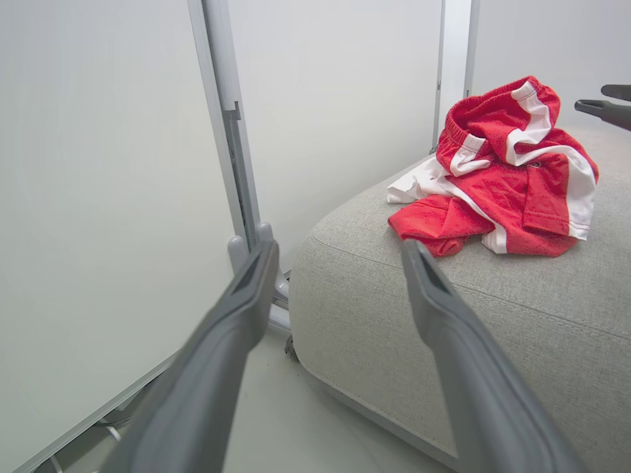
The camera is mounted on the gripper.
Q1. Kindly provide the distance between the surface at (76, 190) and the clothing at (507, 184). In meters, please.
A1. 0.548 m

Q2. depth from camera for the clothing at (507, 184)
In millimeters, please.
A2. 324 mm

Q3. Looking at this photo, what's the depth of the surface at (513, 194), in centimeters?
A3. 31.8 cm

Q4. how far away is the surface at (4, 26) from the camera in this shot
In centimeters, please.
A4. 36.3 cm

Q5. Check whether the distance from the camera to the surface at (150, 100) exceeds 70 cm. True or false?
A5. false

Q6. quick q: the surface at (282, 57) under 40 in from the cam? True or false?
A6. true

